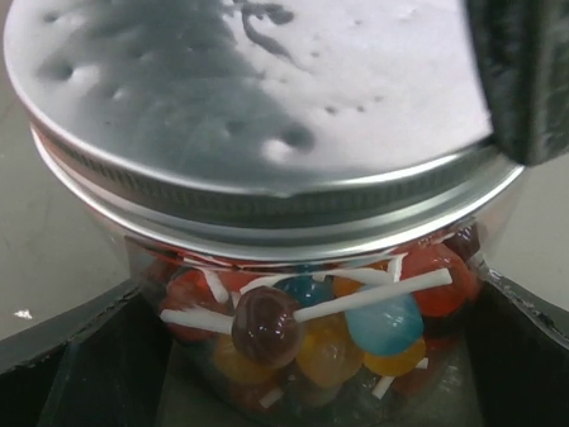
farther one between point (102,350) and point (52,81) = point (102,350)
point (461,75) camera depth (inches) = 2.3
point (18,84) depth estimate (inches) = 2.6
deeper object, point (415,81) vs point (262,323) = point (262,323)
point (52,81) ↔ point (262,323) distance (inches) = 1.9
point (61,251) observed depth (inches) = 6.9
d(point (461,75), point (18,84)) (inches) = 2.2
